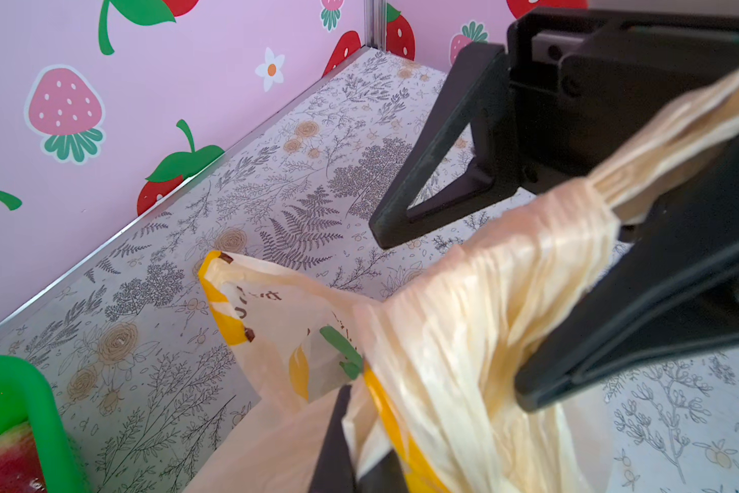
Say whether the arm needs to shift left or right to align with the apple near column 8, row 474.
Left
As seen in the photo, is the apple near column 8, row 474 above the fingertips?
No
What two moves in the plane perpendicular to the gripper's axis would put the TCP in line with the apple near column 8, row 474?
Left: 25.2 centimetres, down: 18.4 centimetres
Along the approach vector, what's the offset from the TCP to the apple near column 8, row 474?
8.0 centimetres
